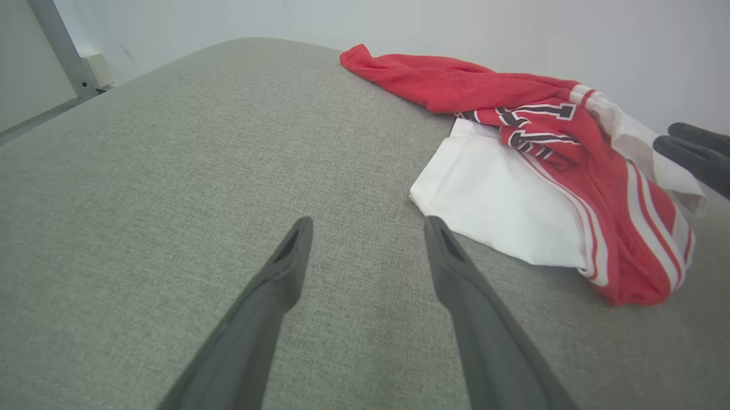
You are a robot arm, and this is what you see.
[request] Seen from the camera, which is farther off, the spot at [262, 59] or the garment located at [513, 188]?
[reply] The spot at [262, 59].
